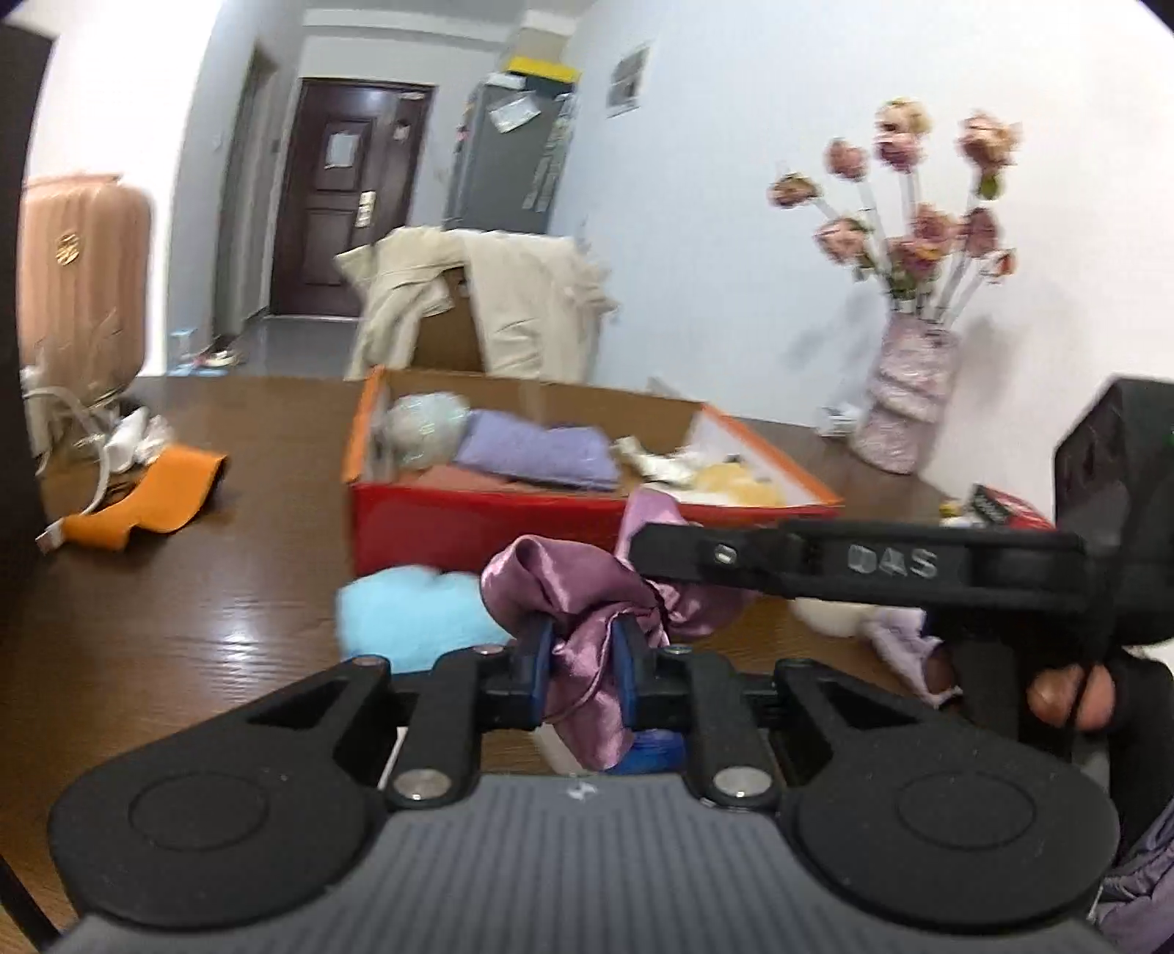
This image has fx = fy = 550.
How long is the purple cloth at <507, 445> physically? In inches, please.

Approx. 5.2 in.

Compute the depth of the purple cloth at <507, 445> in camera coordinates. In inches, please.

Approx. 17.0 in.

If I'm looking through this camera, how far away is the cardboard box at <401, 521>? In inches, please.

Approx. 10.8 in.

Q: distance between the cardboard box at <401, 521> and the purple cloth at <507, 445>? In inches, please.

Approx. 6.7 in.

